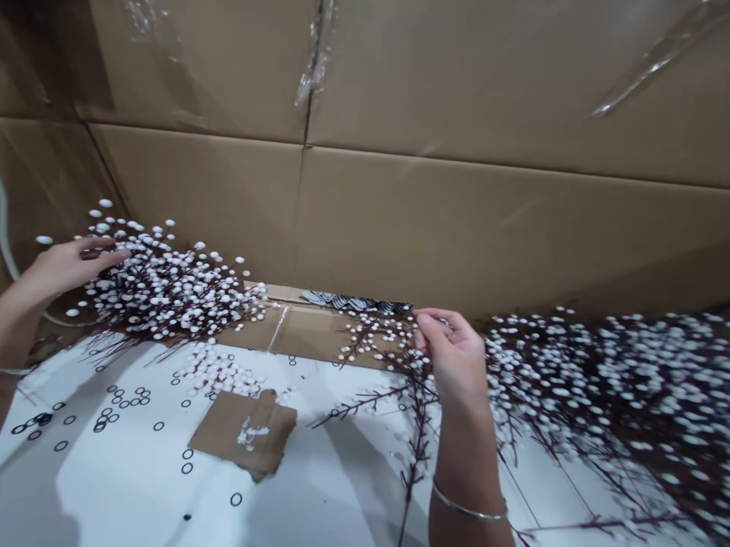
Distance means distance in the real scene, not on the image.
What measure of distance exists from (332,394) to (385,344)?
0.179 meters

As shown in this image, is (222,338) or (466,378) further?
(222,338)

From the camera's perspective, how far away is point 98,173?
0.316 m

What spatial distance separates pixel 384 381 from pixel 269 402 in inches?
8.53

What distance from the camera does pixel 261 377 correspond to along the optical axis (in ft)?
1.296

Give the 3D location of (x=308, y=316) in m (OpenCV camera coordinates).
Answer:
(-0.141, 0.140, 0.568)

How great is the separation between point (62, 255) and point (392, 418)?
22.41 inches

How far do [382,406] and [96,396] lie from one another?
0.474 metres

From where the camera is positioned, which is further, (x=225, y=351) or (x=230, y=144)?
(x=225, y=351)

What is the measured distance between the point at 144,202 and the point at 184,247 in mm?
128

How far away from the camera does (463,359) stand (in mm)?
269

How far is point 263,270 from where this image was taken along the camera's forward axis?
50.2cm

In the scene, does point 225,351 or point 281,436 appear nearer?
point 281,436

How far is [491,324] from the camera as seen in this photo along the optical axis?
64.8 cm

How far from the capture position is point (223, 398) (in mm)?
339

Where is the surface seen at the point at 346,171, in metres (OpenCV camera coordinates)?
(-0.031, -0.206, 0.375)

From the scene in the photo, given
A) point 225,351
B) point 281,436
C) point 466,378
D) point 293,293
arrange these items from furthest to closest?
point 293,293 → point 225,351 → point 281,436 → point 466,378

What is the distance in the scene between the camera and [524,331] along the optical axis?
569 mm

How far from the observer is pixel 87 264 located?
216mm

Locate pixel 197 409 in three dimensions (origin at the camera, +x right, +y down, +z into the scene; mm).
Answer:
(-263, 289, 320)

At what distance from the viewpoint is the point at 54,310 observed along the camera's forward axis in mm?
287

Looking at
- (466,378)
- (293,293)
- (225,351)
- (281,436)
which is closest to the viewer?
(466,378)

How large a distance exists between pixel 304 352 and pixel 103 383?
0.356 m
